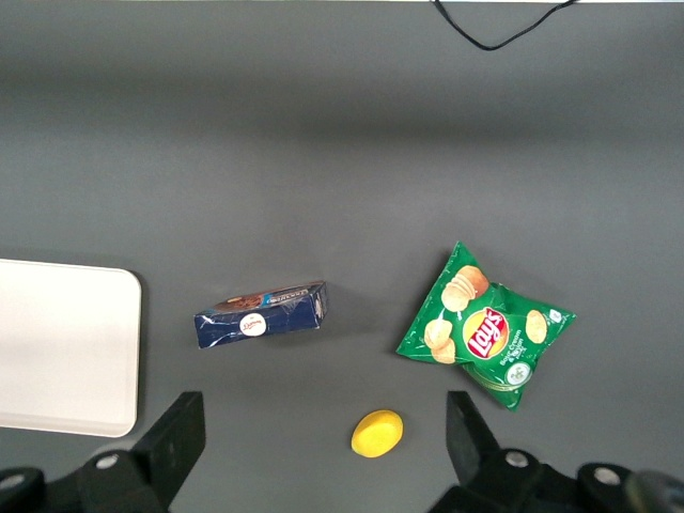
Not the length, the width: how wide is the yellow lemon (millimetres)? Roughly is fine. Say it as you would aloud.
Seventy millimetres.
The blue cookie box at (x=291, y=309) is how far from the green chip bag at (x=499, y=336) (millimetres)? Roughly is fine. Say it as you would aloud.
Two hundred eighty millimetres.
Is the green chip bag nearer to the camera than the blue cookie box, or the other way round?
The blue cookie box.
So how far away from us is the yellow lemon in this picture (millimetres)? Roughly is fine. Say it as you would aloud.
Five hundred ninety-four millimetres.
